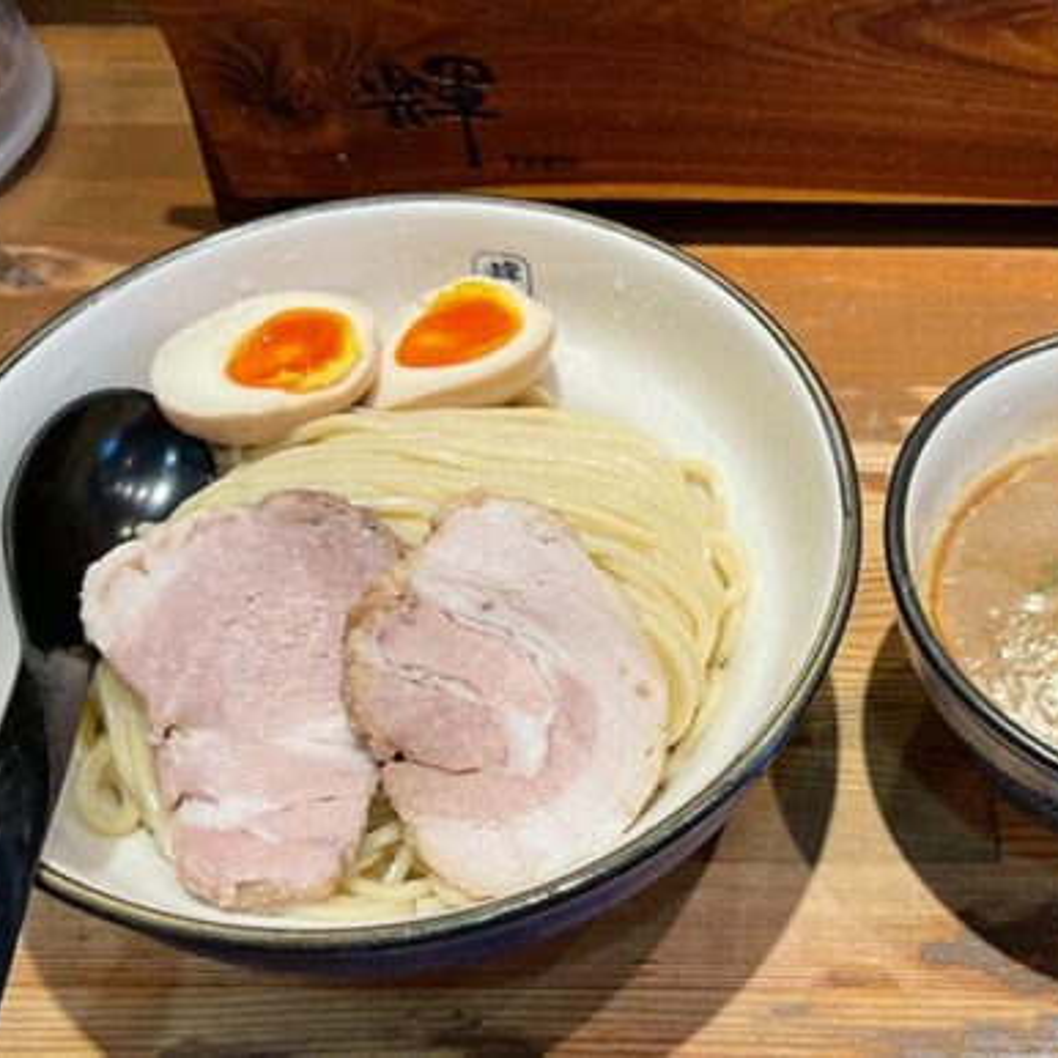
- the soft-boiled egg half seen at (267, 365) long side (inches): 2.3
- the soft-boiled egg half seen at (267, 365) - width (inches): 1.4
